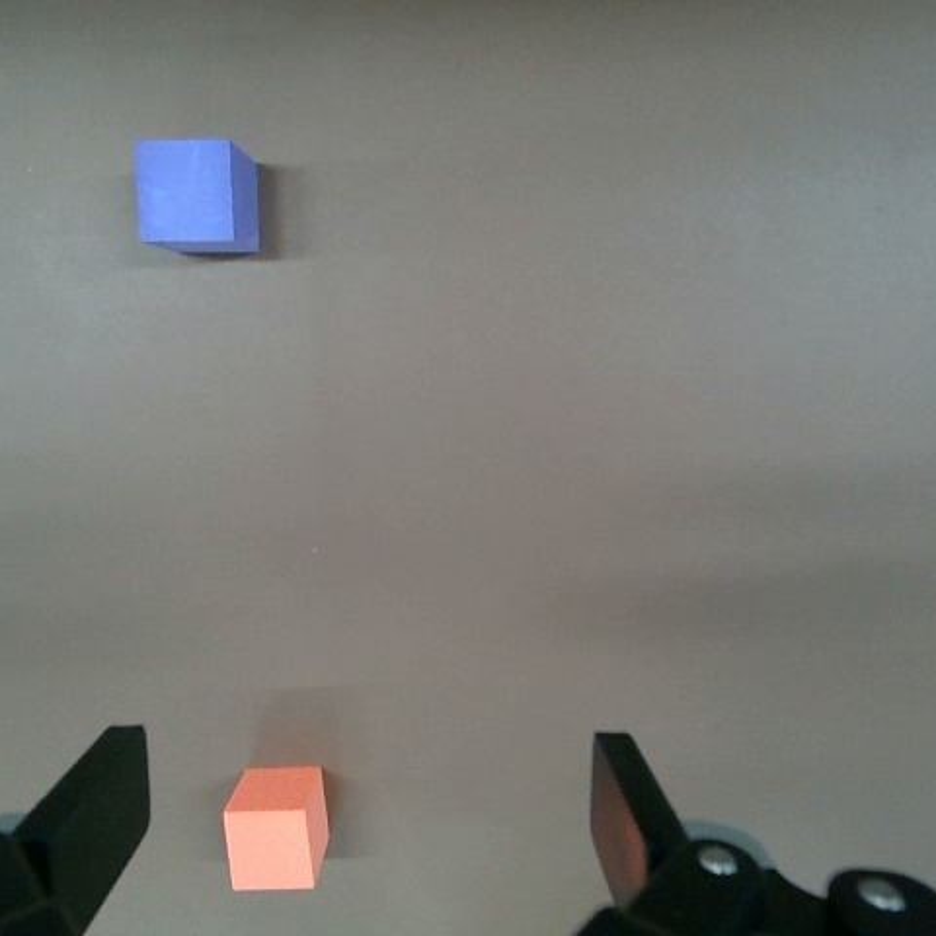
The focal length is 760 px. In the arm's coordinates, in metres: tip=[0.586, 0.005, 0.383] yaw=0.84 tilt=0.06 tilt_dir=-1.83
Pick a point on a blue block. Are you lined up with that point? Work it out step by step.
Blue block: at (194, 184)
Spot straight below the gripper: (435, 476)
Gap right in the image ≈ -0.143 m
Gap up in the image ≈ 0.193 m
Image right, in the arm's axes = (cos(yaw), sin(yaw)) = (cos(0.84), sin(0.84)) = (0.667, 0.745)
Image up, in the arm's axes = (-sin(yaw), cos(yaw)) = (-0.745, 0.667)
Move = gap right × image right + gap up × image up = -0.143 × (0.667, 0.745) + 0.193 × (-0.745, 0.667) = (-0.239, 0.022) m
Target = tip + move = (0.586, 0.005) + (-0.239, 0.022) = (0.347, 0.027) m
Length of the move = √((-0.239)² + 0.022²) = 0.240 m
Lined up (within 0.02 m)? 0.240 ≥ 0.02, so no
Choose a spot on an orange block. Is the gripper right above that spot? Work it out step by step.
Orange block: at (275, 823)
Spot straight below the gripper: (435, 476)
Gap right in the image ≈ -0.116 m
Gap up in the image ≈ -0.242 m
Image right, in the arm's axes = (cos(yaw), sin(yaw)) = (cos(0.84), sin(0.84)) = (0.667, 0.745)
Image up, in the arm's axes = (-sin(yaw), cos(yaw)) = (-0.745, 0.667)
Move = gap right × image right + gap up × image up = -0.116 × (0.667, 0.745) + (-0.242) × (-0.745, 0.667) = (0.103, -0.248) m
Target = tip + move = (0.586, 0.005) + (0.103, -0.248) = (0.689, -0.243) m
Length of the move = √(0.103² + (-0.248)²) = 0.269 m
Lined up (within 0.02 m)? 0.269 ≥ 0.02, so no
